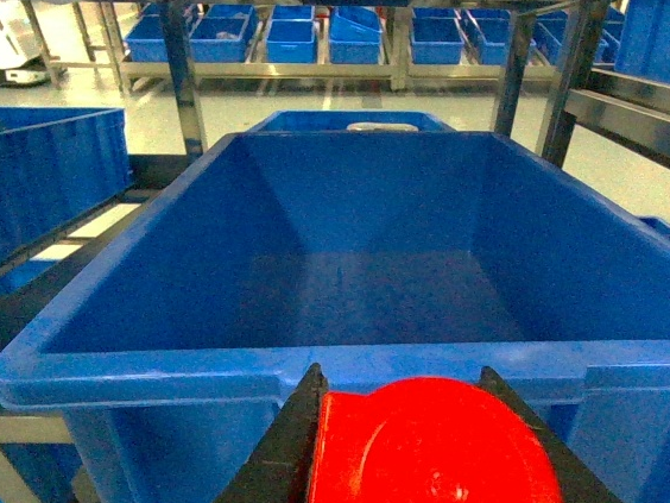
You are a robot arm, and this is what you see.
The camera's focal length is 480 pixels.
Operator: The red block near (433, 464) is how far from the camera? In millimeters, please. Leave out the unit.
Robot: 60
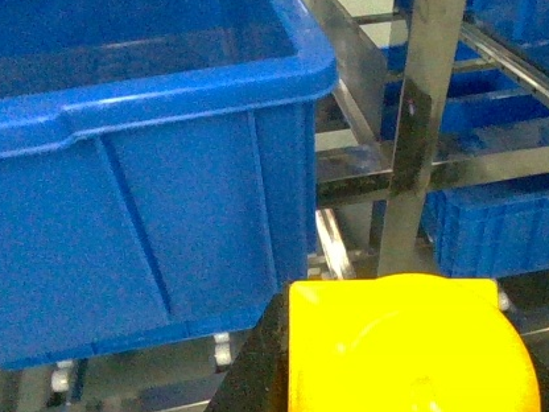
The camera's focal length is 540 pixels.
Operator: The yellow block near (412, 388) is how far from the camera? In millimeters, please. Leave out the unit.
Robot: 61
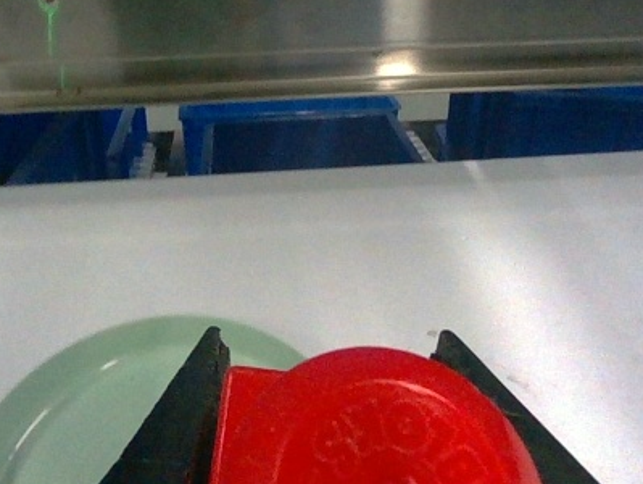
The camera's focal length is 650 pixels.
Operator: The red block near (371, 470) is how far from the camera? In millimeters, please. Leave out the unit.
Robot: 65
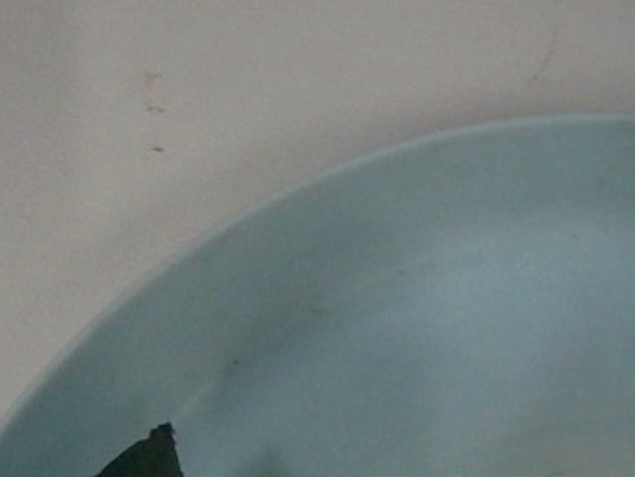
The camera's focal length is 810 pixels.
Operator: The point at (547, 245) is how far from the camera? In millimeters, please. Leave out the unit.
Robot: 120
